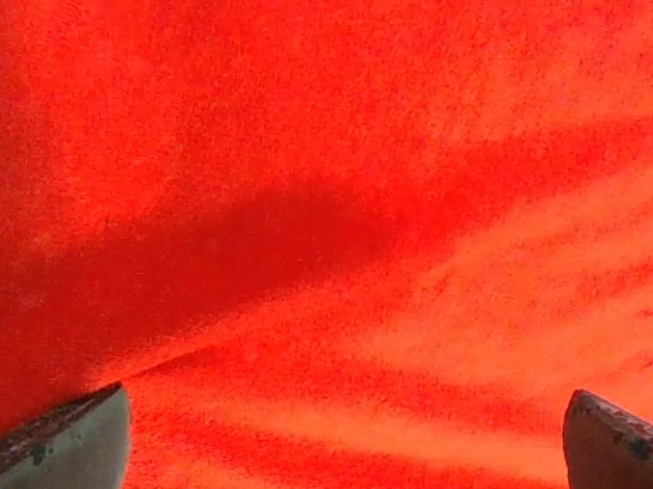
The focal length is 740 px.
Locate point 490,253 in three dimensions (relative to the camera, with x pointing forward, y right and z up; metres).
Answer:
(0.191, 0.043, -0.002)

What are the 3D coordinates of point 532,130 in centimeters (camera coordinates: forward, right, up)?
(18.2, 5.1, 2.8)

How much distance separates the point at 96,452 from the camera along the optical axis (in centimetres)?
13.0

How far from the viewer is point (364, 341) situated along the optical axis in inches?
7.08

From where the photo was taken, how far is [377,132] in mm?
159

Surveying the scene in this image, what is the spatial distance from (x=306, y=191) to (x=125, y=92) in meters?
0.042

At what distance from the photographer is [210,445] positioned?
0.168 meters

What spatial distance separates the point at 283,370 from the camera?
170 millimetres

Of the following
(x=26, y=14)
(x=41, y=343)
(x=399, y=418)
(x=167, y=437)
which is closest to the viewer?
(x=26, y=14)

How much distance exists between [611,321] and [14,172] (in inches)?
7.18

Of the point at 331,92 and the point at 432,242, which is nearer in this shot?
the point at 331,92

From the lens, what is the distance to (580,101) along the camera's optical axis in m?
0.187

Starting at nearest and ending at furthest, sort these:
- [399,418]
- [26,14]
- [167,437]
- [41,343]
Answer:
[26,14]
[41,343]
[167,437]
[399,418]

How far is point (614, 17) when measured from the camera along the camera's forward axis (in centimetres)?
18.2

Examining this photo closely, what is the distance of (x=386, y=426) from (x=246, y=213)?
0.080 metres

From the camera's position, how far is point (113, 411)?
0.140 m

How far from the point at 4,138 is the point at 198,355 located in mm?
59

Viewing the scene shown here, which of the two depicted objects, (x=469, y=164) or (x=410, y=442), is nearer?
(x=469, y=164)

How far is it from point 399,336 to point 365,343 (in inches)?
0.41

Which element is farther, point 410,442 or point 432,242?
point 410,442

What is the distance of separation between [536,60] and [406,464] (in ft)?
0.375

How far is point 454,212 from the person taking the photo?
179mm

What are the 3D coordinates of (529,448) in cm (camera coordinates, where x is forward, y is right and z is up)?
(23.6, 6.7, -6.8)
